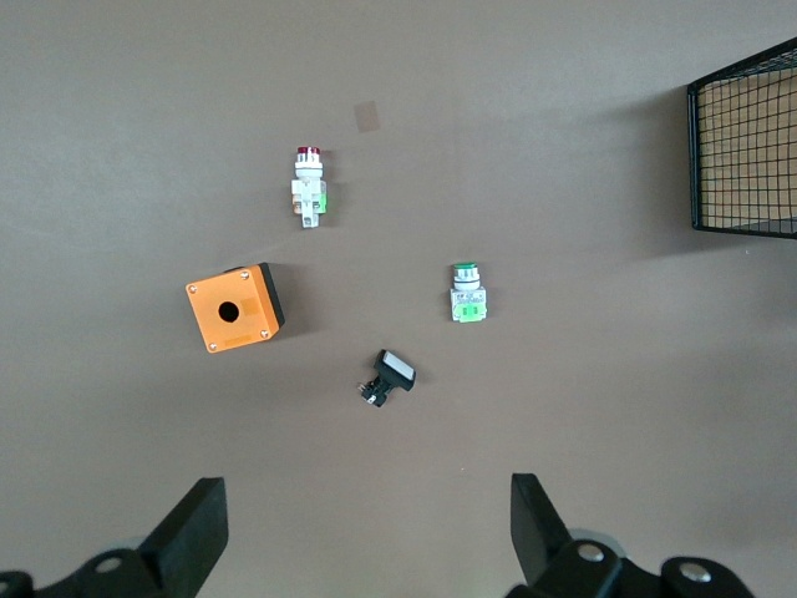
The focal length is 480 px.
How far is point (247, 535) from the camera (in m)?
0.63
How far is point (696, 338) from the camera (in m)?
0.57
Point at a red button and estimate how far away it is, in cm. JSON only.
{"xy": [309, 187], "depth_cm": 50.3}
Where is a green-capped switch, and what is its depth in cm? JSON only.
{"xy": [465, 294], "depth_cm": 53.4}
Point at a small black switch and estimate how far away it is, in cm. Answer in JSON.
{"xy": [389, 376], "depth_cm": 54.9}
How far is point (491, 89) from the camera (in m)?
0.51
